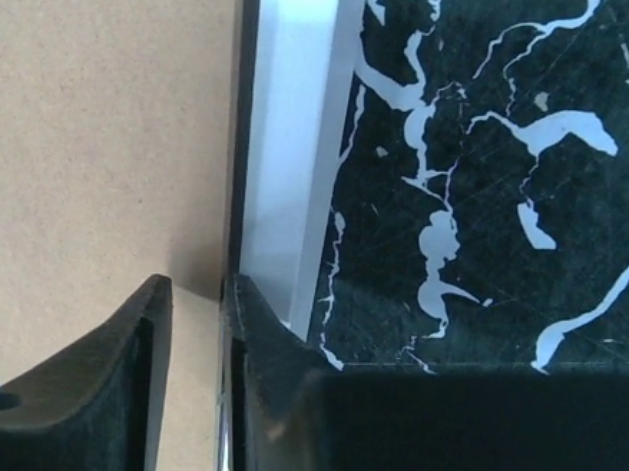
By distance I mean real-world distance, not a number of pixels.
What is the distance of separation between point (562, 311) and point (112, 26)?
11.4 centimetres

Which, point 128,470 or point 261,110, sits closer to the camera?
point 128,470

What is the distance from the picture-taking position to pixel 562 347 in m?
0.141

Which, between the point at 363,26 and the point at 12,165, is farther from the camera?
the point at 12,165

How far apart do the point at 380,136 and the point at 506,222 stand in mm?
31

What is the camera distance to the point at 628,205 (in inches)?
4.71

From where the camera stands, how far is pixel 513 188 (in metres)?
0.127

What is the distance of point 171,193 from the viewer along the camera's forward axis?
15.2 centimetres

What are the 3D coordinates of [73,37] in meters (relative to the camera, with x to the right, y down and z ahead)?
(-0.057, -0.047, 0.139)

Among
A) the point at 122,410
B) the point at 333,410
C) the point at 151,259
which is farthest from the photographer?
the point at 151,259

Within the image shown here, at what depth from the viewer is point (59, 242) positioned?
0.602ft

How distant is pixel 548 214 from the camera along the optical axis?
12.7cm

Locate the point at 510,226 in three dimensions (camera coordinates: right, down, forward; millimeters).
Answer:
(39, -2, 131)

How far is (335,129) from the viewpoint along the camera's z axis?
0.134 metres

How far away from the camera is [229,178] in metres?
0.143

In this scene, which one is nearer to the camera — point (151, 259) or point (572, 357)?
point (572, 357)

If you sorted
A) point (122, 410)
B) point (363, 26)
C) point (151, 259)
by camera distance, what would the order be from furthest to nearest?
point (151, 259) > point (363, 26) > point (122, 410)

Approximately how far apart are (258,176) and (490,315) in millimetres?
60

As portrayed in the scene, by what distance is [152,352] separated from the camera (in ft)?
0.358

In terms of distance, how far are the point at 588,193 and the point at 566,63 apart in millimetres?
25

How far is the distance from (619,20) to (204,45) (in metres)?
0.074

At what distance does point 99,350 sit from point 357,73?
7.5 centimetres

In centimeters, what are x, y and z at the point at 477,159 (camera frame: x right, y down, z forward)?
(3.1, -1.5, 12.7)
